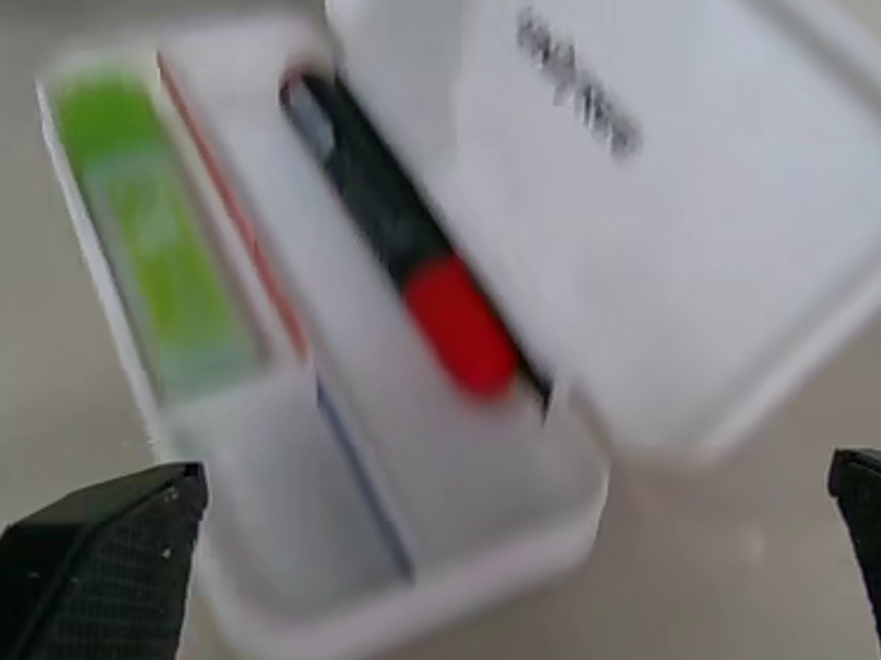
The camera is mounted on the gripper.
**Tell me if the green marker at <196, 342> would slide into a 0.4 inches opening without touching the sides. (Y/N)**
N

**For my lab report, what is the width of the red marker at <453, 314>?**
roughly 0.7 inches

**Distance of the green marker at <196, 342> from the lens?**
Estimated at 9.0 inches.

